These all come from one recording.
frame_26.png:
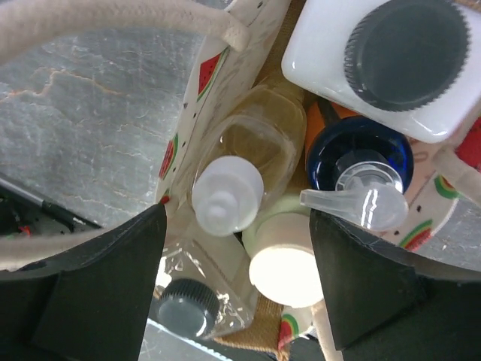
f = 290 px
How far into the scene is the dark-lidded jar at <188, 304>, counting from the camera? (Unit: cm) 16.0
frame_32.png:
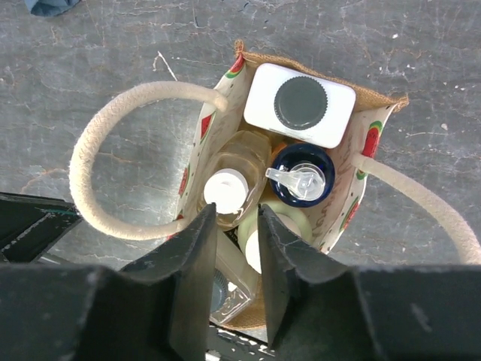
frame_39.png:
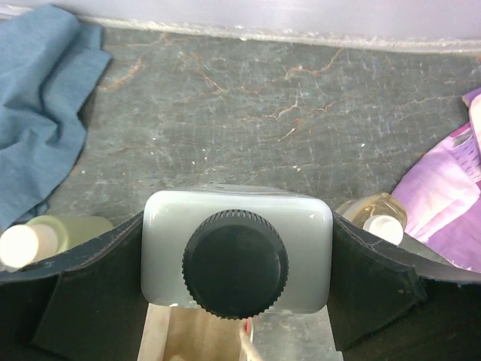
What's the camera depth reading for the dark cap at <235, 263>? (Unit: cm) 9.1
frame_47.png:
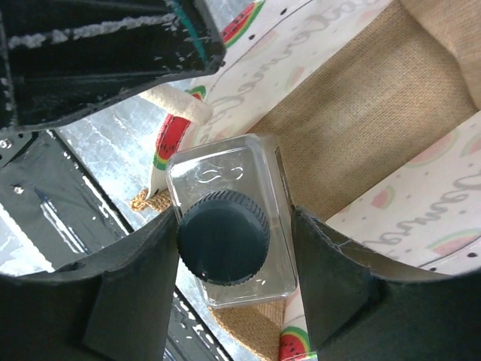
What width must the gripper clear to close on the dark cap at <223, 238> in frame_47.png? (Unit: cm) 3.4
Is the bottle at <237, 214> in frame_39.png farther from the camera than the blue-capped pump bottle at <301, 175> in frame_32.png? no
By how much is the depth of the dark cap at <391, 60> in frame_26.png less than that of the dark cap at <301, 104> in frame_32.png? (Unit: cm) 10.0
